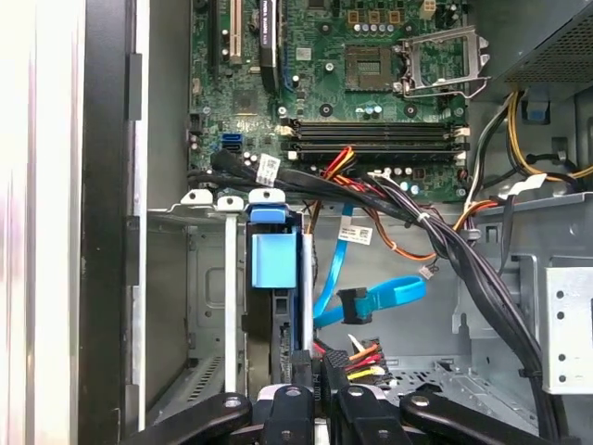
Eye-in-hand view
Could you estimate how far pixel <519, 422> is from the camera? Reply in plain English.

Roughly 224 mm from the viewpoint.

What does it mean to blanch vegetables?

Boil briefly, then chill in ice water.

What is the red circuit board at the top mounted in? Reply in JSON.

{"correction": "the circuit board is green, not red", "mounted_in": "a metal computer case"}

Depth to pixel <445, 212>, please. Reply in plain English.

Estimated at 331 mm.

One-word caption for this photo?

Computer

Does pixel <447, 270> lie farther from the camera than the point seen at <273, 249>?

yes

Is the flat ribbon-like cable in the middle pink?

No, it is blue.

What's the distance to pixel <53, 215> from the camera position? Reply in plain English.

The camera is 338 mm from pixel <53, 215>.

